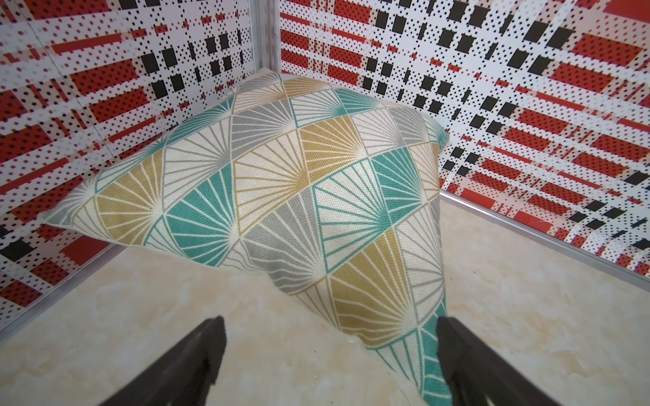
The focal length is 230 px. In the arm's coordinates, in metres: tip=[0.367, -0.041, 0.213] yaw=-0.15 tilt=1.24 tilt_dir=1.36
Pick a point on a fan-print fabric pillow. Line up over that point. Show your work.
Fan-print fabric pillow: pixel (289, 185)
Going straight down, the gripper lands at: (294, 393)
Gap right in the picture ≈ -0.028 m
Gap up in the picture ≈ 0.124 m
Picture right, in the arm's axes = (cos(yaw), sin(yaw)) = (cos(-0.15), sin(-0.15)) = (0.989, -0.149)
Picture up, in the arm's axes = (-sin(yaw), cos(yaw)) = (0.149, 0.989)
Move = gap right · picture right + gap up · picture up = -0.028 · (0.989, -0.149) + 0.124 · (0.149, 0.989) = (-0.009, 0.127) m
New position = tip + move = (0.367, -0.041) + (-0.009, 0.127) = (0.358, 0.086) m
Length of the move = √((-0.009)² + 0.127²) = 0.127 m
Lined up before moving (within 0.02 m)? 0.127 ≥ 0.02, so no
